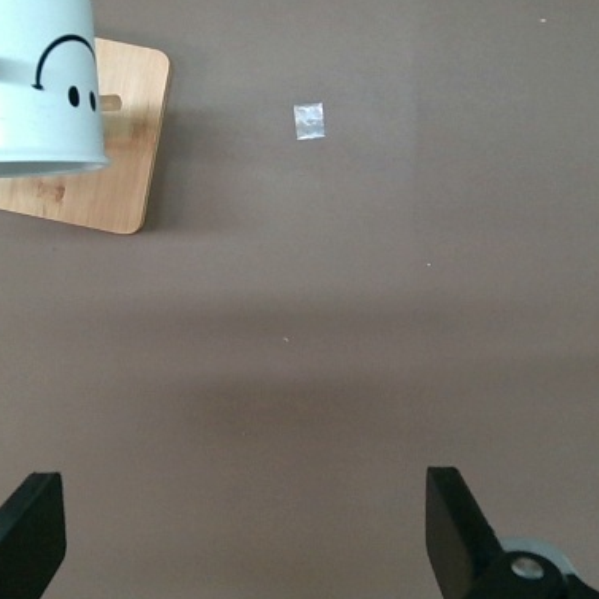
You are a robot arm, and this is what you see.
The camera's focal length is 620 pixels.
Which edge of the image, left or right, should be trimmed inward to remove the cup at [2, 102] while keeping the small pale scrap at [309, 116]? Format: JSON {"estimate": "left"}
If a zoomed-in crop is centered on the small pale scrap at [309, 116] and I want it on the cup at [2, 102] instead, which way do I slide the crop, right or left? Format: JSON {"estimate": "left"}
